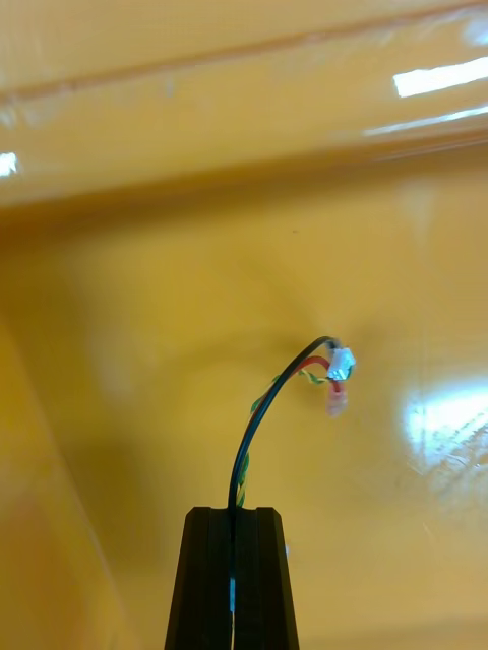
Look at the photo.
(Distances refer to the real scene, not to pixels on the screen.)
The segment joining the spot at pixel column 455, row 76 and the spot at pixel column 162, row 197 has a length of 0.09 m.
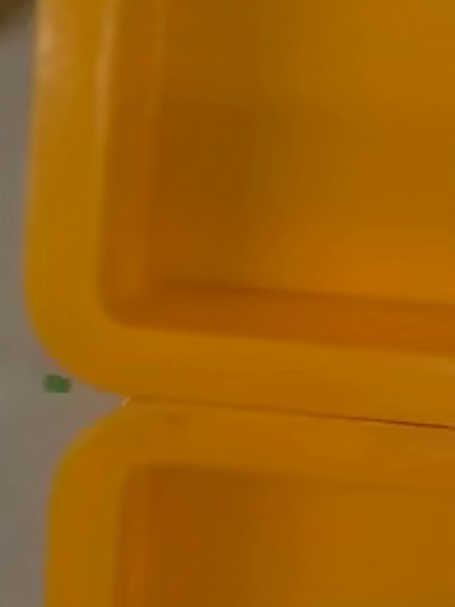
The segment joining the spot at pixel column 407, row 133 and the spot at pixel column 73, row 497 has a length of 0.13 m.
